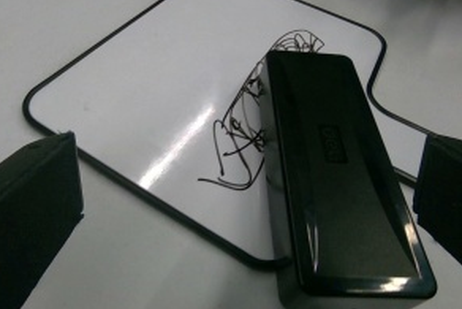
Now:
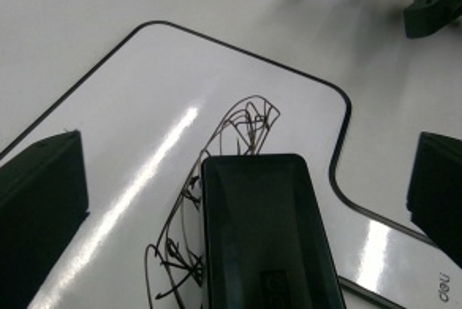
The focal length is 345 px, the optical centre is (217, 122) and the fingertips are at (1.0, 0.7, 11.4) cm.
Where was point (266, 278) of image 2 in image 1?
[322, 129]
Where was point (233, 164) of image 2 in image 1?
[294, 56]
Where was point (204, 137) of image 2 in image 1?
[260, 53]
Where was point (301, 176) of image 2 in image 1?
[348, 69]
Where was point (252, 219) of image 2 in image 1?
[310, 91]
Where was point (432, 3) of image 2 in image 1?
out of view
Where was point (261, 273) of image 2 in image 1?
[319, 125]
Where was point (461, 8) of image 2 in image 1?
out of view
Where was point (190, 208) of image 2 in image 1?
[249, 100]
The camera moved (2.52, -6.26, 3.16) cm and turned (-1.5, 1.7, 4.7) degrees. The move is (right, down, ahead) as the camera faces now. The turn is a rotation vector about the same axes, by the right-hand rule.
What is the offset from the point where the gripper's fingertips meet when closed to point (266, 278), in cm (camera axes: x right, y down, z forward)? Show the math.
In image 1: (322, 129)
Lens distortion: small
With the camera's turn undone = (322, 129) rotated by (1.5, -1.7, -4.7) degrees = (311, 112)
Shift in y = 112 - 278 = -166 px
Pixels from centre = 112 - 122 = -10 px
Depth = (focal length * move down - pixels from centre * move ahead) / shift = (345 * (-6.26) - (-10) * 3.16) / (-166) = (-2159.7 - (-31.6)) / (-166) = -2128.1 / (-166) = 12.8 cm
Right of the camera = (x - centre x) * depth / focal length = (266 - 217) * 12.8 / 345 = 1.8 cm
Down from the camera = (y - centre y) * depth / focal length = (278 - 122) * 12.8 / 345 = 5.8 cm
Offset = (right, down, depth) - fingertips = (1.8, 5.8, 12.8) - (1.0, 0.7, 11.4) = (0.8, 5.1, 1.4) cm
Between the fingers? no
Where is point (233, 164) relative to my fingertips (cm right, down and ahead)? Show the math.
In image 1: (294, 56)
Lens distortion: small
With the camera's turn undone = (294, 56) rotated by (1.5, -1.7, -4.7) degrees = (278, 41)
Shift in y = 41 - 164 = -123 px
Pixels from centre = 41 - 122 = -81 px
Depth = (focal length * move down - pixels from centre * move ahead) / shift = (345 * (-6.26) - (-81) * 3.16) / (-123) = (-2159.7 - (-255.96)) / (-123) = -1903.74 / (-123) = 15.5 cm
Right of the camera = (x - centre x) * depth / focal length = (233 - 217) * 15.5 / 345 = 0.7 cm
Down from the camera = (y - centre y) * depth / focal length = (164 - 122) * 15.5 / 345 = 1.9 cm
Offset = (right, down, depth) - fingertips = (0.7, 1.9, 15.5) - (1.0, 0.7, 11.4) = (-0.3, 1.2, 4.1) cm
Between the fingers? no
